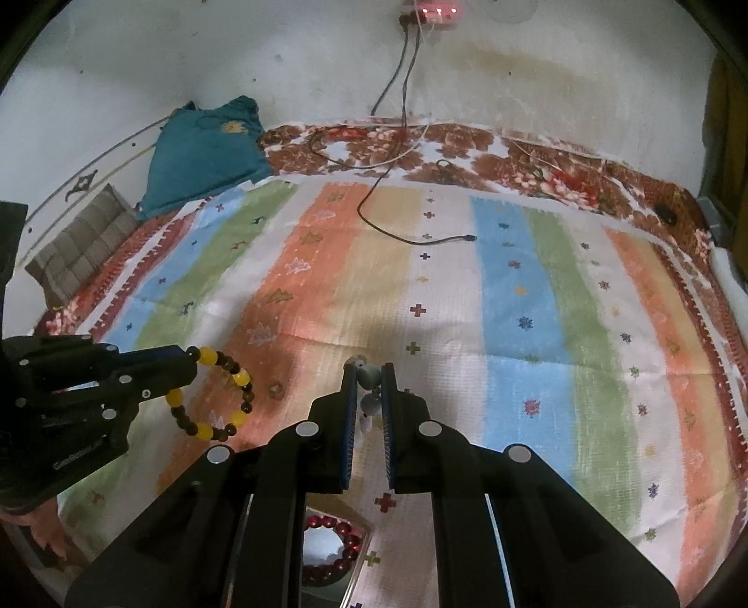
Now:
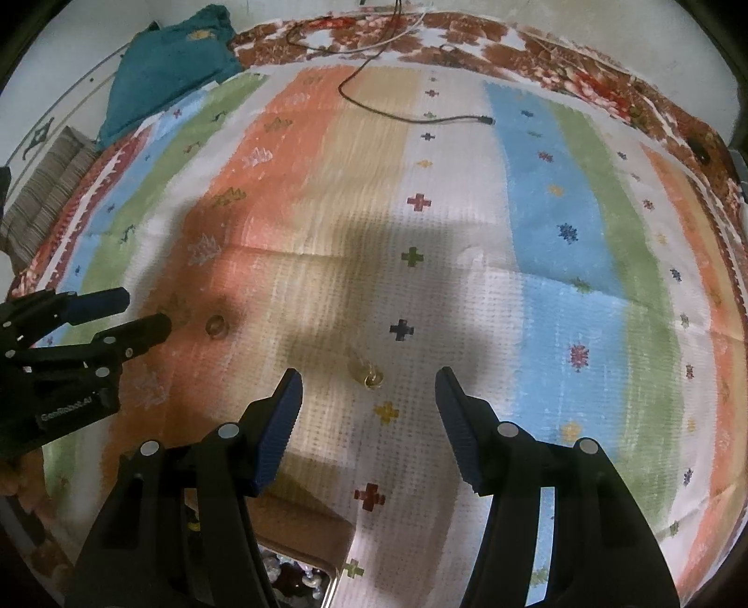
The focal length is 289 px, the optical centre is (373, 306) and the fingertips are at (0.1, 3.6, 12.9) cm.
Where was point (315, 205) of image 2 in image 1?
[346, 310]
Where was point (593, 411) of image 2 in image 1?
[547, 444]
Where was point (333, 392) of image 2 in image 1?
[360, 433]
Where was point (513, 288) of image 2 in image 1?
[481, 365]
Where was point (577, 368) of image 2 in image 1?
[530, 415]
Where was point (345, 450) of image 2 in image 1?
[369, 471]
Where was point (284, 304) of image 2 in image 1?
[326, 378]
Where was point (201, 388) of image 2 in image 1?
[262, 431]
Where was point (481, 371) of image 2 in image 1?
[459, 419]
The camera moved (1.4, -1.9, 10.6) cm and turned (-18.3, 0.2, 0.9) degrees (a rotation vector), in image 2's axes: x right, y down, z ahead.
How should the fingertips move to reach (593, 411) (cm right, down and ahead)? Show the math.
Same point in image 1: (547, 444)
Lens distortion: too large to triangulate
Estimated depth ≈ 15.6 cm
Right of the camera ≈ 16.2 cm
Down from the camera ≈ 7.8 cm
Offset = (right, down, depth) - fingertips = (16.2, 7.8, 15.6) - (0.1, 3.6, 12.9) = (16.1, 4.2, 2.7) cm
Between the fingers? no
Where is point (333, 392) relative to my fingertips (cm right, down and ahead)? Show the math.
Same point in image 1: (360, 433)
Lens distortion: too large to triangulate
Estimated depth ≈ 17.9 cm
Right of the camera ≈ -2.6 cm
Down from the camera ≈ 5.6 cm
Offset = (right, down, depth) - fingertips = (-2.6, 5.6, 17.9) - (0.1, 3.6, 12.9) = (-2.7, 2.0, 5.0) cm
Between the fingers? no
